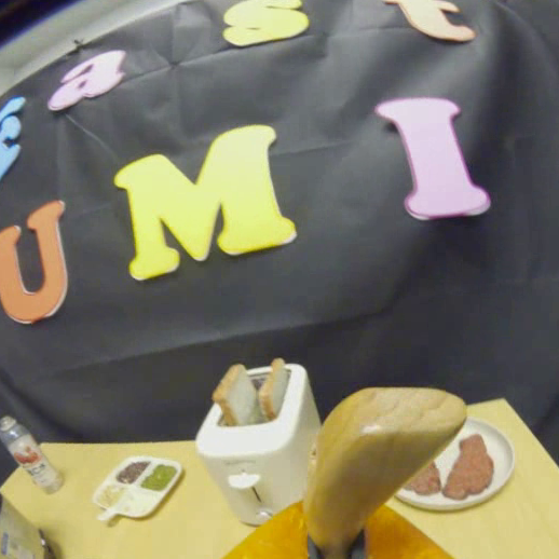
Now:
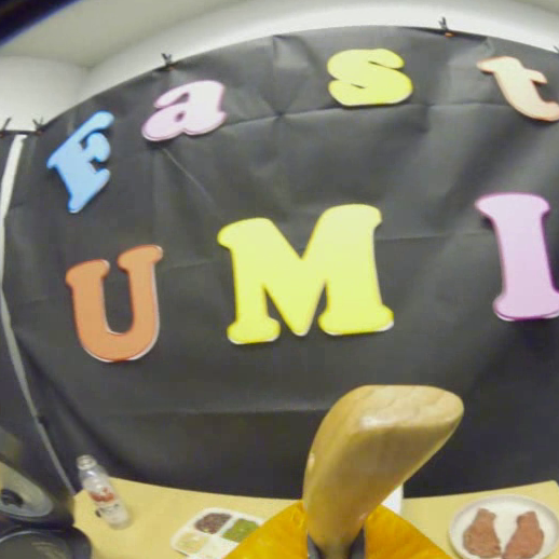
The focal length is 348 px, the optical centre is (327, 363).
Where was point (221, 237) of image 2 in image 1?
[118, 180]
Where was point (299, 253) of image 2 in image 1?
[192, 179]
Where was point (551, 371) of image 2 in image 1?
[484, 277]
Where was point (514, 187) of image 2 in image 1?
[419, 94]
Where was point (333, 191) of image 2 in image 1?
[226, 118]
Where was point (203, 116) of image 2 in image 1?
[103, 79]
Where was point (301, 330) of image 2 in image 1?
[201, 255]
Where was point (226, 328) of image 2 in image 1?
[127, 266]
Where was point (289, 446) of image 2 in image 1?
[202, 380]
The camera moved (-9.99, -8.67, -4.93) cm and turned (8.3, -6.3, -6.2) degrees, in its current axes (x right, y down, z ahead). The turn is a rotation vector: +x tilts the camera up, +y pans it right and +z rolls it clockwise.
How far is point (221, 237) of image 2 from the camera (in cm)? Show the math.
Same point in image 1: (118, 180)
Lens distortion: too large to triangulate
Depth by eye ≈ 69.3 cm
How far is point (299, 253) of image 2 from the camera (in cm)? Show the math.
Same point in image 1: (192, 179)
Lens distortion: too large to triangulate
Depth by eye ≈ 69.0 cm
